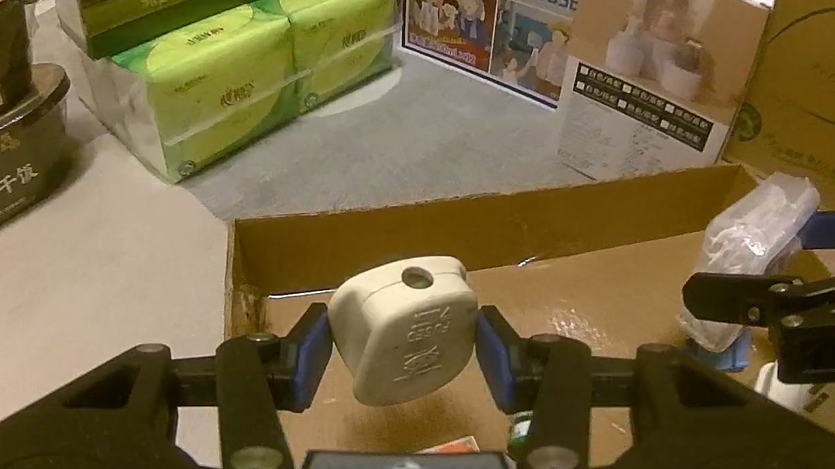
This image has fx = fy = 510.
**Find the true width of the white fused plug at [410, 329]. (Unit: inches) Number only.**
1.7

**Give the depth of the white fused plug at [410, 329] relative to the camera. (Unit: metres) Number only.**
0.132

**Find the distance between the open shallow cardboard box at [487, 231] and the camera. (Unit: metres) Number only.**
0.280

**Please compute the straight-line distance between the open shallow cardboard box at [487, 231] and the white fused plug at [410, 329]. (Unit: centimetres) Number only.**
15.5

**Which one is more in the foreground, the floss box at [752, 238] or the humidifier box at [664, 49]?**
floss box

